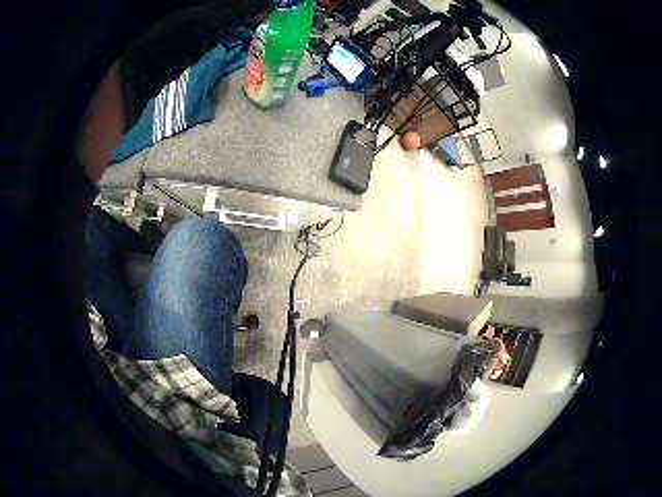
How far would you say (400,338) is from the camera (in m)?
0.56

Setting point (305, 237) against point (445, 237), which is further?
point (445, 237)

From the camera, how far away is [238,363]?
0.57m

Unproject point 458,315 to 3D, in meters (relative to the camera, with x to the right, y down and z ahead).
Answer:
(0.691, 0.433, 0.677)

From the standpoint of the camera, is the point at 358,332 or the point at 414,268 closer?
the point at 358,332

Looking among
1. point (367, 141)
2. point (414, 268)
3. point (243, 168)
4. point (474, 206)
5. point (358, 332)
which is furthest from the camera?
point (474, 206)

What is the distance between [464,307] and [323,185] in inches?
47.51

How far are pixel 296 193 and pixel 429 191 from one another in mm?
1571

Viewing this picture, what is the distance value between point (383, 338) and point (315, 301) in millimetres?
400

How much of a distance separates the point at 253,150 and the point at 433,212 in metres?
1.60

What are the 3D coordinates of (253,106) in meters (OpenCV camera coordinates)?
(-0.139, -0.224, 0.190)

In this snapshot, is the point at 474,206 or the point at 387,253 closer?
the point at 387,253

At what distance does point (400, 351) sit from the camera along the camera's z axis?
456 millimetres

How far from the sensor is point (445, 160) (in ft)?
5.58

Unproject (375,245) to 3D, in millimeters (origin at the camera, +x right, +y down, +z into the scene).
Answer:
(259, 40, 1010)

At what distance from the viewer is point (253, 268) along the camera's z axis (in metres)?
0.67

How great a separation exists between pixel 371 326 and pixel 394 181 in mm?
1040

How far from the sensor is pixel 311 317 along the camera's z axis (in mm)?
787

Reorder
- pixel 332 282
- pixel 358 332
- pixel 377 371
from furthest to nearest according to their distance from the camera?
1. pixel 332 282
2. pixel 358 332
3. pixel 377 371

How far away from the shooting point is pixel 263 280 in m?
0.68

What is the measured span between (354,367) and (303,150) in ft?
2.46

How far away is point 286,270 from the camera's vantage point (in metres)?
0.73

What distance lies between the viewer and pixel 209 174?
0.531 ft
